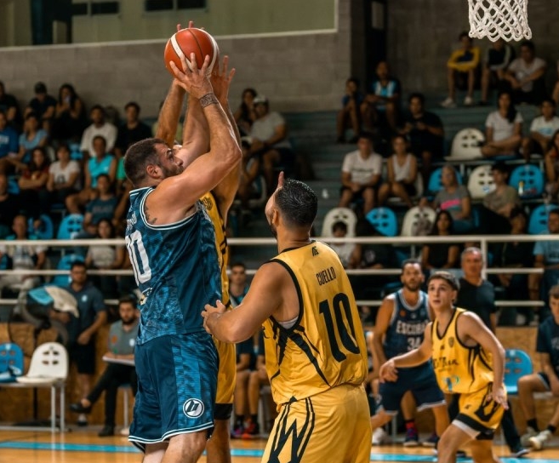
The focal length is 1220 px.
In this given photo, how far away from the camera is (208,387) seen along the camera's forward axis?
5.09m

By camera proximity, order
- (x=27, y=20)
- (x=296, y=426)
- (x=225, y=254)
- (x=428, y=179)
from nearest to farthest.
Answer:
1. (x=296, y=426)
2. (x=225, y=254)
3. (x=428, y=179)
4. (x=27, y=20)

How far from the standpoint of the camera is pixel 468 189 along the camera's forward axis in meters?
13.8

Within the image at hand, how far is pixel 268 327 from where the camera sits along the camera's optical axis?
4.85 metres

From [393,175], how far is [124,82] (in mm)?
5204

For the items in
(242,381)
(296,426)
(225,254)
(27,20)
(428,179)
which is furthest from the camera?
(27,20)

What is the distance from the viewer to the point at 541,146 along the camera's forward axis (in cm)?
1380

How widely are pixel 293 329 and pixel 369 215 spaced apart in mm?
8905

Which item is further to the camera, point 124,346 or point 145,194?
point 124,346

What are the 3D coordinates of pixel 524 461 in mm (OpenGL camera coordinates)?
(2044, -1920, -10194)

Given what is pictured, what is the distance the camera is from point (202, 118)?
17.8ft

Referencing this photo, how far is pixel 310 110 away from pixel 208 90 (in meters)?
11.5

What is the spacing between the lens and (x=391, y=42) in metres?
17.3

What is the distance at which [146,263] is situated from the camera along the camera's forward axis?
5212mm

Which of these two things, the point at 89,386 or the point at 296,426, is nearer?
the point at 296,426

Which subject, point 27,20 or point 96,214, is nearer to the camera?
point 96,214

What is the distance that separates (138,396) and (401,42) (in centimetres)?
1262

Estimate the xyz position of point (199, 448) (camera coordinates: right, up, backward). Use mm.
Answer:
(-330, -892, -5025)

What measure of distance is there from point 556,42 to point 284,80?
3.68 m

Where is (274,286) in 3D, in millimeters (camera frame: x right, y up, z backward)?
(-20, -212, -4712)

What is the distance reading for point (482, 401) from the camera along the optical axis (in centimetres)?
759

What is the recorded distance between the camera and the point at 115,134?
633 inches

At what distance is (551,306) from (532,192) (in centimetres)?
259
